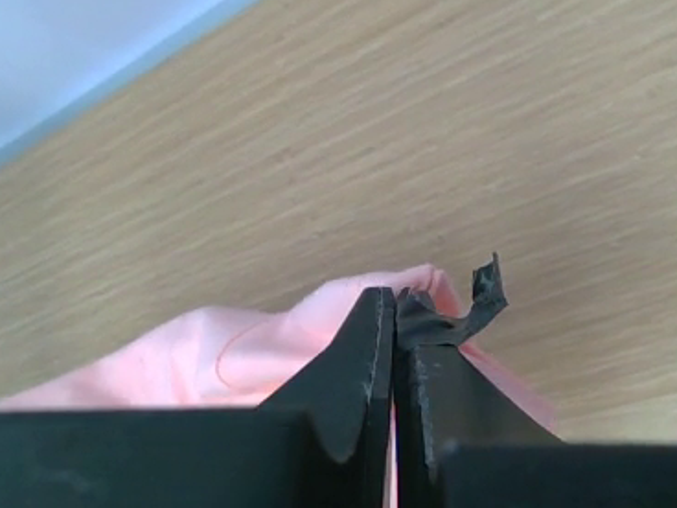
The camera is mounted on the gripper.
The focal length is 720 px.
Nearer to camera: the spot at 470,381, or the spot at 506,15?
the spot at 470,381
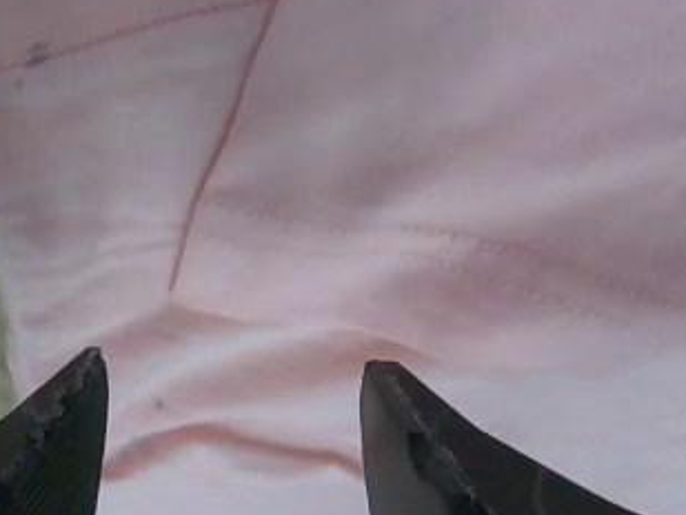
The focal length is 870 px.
Nearer to camera: the spot at 520,220, or the spot at 545,371?
the spot at 520,220
